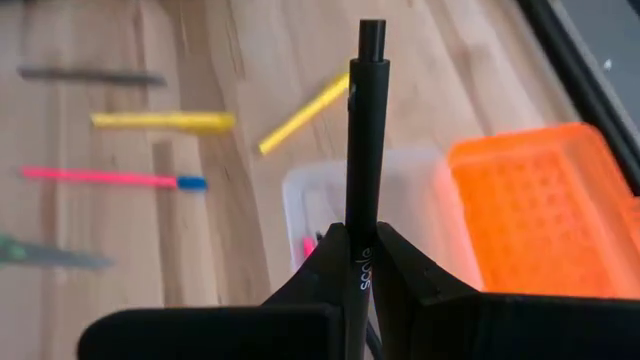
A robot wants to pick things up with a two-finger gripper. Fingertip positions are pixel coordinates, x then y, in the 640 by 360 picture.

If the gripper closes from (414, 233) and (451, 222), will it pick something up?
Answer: No

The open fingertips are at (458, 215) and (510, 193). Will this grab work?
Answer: No

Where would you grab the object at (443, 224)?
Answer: [[409, 198], [462, 178]]

